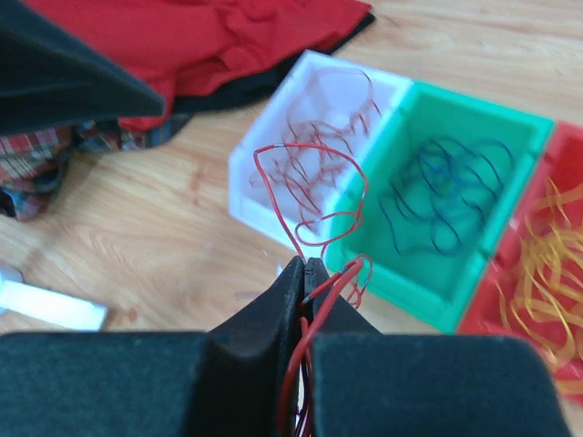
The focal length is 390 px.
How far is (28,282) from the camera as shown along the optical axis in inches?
20.01

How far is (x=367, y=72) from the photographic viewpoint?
0.362 metres

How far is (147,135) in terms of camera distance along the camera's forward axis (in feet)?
1.688

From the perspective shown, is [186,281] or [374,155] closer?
[374,155]

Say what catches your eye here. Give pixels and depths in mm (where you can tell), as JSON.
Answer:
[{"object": "white plastic tray", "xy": [243, 187], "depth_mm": 395}, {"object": "thin curly dark red wire", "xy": [273, 196]}, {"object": "green plastic tray", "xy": [487, 107], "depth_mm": 307}]

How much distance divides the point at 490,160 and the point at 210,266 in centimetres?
30.2

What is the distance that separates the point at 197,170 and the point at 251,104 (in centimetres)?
11.0

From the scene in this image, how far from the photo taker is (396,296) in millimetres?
316

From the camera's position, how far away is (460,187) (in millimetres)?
364

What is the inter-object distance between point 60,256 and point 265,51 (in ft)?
1.190

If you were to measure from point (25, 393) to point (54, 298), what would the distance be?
494 mm

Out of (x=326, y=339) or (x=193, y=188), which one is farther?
(x=193, y=188)

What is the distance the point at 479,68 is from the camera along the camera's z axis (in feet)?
1.362

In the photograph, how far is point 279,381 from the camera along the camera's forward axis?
0.063m

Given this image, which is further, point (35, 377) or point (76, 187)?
point (76, 187)

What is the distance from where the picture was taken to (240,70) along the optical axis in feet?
1.641

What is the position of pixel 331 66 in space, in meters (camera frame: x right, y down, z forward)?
(0.040, -0.150, 0.382)

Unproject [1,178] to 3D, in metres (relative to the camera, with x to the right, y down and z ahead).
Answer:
(-0.339, -0.047, 0.485)
